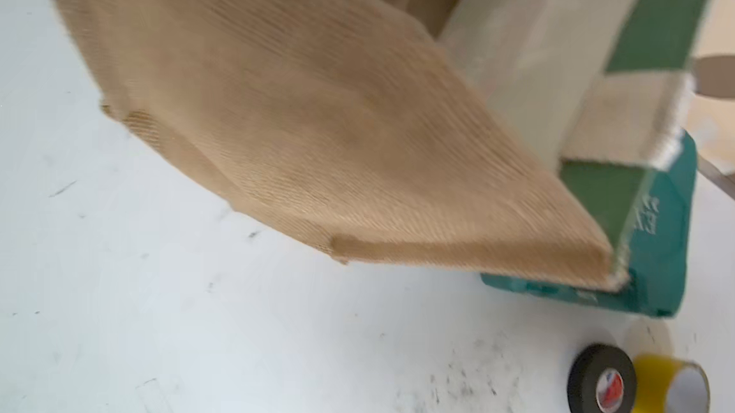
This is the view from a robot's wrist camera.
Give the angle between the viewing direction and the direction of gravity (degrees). 23 degrees.
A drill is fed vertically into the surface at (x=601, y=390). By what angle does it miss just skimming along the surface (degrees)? 89 degrees.
